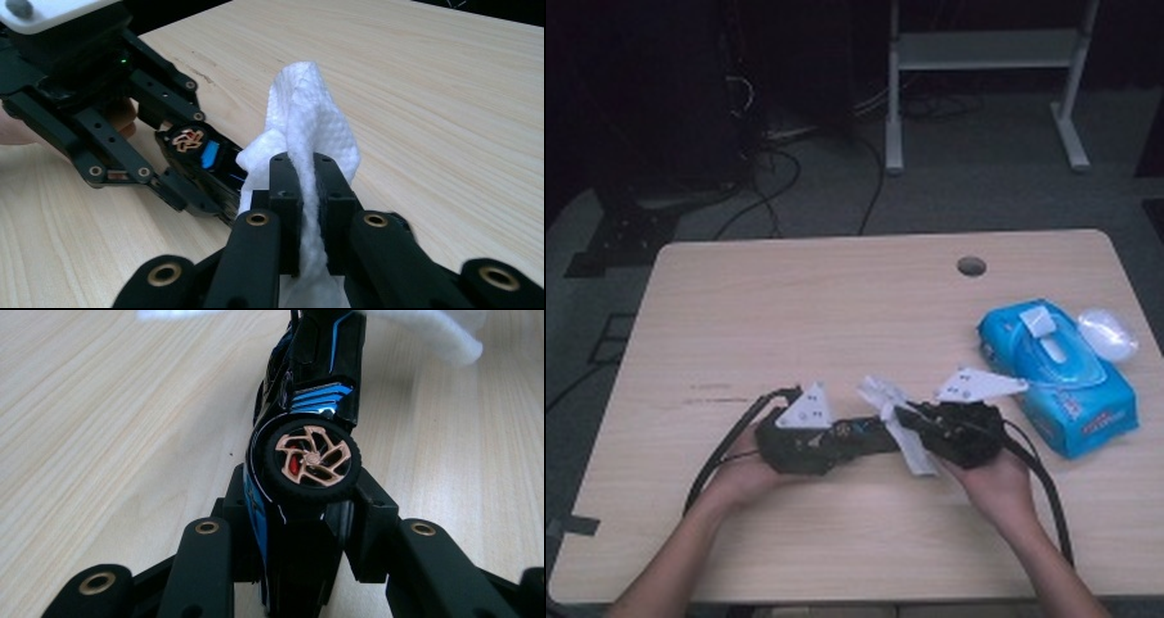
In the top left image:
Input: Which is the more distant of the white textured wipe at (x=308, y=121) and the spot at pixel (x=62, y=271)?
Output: The spot at pixel (x=62, y=271).
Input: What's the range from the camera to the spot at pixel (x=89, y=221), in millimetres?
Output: Around 197 millimetres.
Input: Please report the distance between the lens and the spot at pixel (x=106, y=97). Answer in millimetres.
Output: Around 160 millimetres.
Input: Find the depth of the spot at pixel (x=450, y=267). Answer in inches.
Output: Around 6.1 inches.
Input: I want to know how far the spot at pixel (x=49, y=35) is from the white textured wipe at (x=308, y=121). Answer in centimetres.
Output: Around 11.4 centimetres.
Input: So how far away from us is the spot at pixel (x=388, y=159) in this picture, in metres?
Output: Around 0.212 metres.
